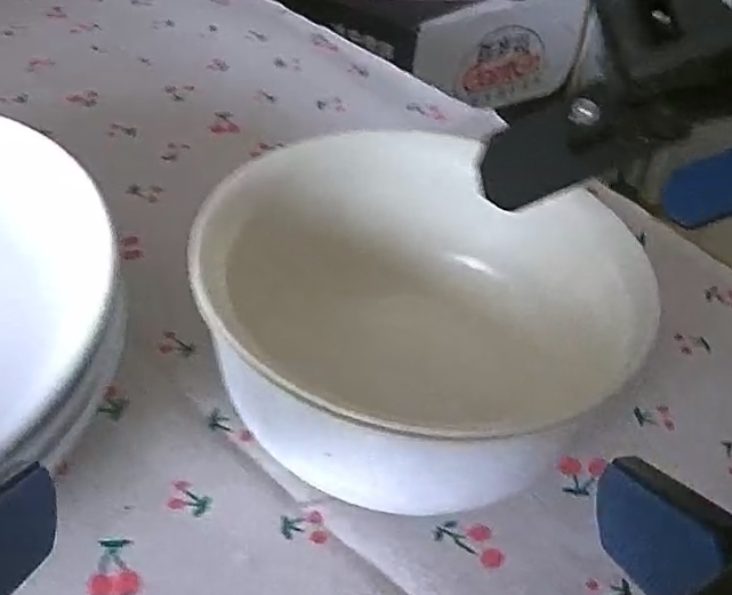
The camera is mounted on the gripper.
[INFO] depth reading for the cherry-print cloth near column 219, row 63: 0.388 m
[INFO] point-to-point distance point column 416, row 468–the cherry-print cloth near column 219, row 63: 0.269 m
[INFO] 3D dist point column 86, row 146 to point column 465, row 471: 0.218 m
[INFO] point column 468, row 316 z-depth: 0.236 m
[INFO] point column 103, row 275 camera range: 0.199 m
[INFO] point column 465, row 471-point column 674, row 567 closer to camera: point column 674, row 567
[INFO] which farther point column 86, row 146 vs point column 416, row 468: point column 86, row 146
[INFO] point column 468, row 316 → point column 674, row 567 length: 0.132 m
